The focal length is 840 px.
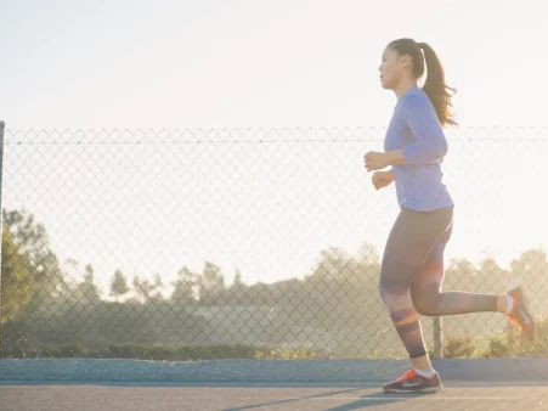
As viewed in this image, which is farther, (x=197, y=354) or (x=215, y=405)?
(x=197, y=354)

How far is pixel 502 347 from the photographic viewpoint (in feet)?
19.1

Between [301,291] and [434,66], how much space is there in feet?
7.10

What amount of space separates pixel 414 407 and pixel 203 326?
2773 millimetres

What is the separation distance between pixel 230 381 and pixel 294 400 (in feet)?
4.33

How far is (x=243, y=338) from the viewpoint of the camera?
578 cm

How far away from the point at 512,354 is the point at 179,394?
8.92ft

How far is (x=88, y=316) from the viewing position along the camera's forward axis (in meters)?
6.22

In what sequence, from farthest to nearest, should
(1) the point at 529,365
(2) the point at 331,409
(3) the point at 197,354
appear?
(3) the point at 197,354 → (1) the point at 529,365 → (2) the point at 331,409

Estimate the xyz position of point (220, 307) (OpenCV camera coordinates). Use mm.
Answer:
(-376, 715, 5916)

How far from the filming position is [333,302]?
18.7 feet

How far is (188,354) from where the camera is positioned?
6.13 metres

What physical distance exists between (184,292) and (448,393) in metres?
2.58

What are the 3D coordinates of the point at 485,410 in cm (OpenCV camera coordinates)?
(82, 80, 323)

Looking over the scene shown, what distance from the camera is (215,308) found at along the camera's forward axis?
5948 millimetres

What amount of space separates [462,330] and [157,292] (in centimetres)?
217

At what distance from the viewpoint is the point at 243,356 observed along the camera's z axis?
5.89 m

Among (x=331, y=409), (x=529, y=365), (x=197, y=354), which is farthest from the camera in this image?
(x=197, y=354)

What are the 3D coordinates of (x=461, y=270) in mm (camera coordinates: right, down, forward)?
(1269, 441, 5634)

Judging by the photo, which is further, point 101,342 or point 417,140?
point 101,342

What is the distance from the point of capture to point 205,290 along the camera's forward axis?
19.4 feet

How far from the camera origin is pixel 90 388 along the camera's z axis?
442cm
